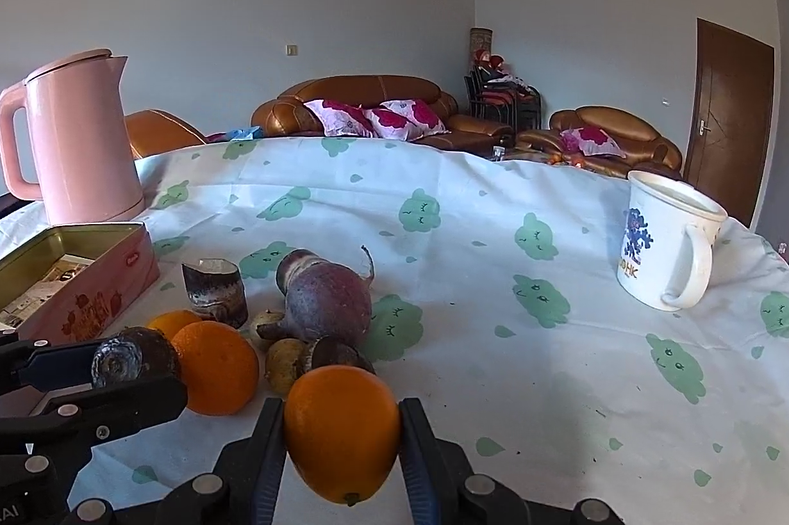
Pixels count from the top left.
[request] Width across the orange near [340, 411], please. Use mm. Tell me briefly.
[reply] Measured across, the orange near [340, 411] comes to 31 mm.
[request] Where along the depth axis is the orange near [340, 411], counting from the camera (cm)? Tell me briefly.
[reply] The orange near [340, 411] sits 10 cm from the camera.
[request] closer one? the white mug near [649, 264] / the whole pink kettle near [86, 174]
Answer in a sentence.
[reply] Weighing the white mug near [649, 264] against the whole pink kettle near [86, 174] for camera distance, the nearer is the white mug.
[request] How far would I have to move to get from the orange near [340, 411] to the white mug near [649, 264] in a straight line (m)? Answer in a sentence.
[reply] The actual distance between the orange near [340, 411] and the white mug near [649, 264] is close to 0.29 m.
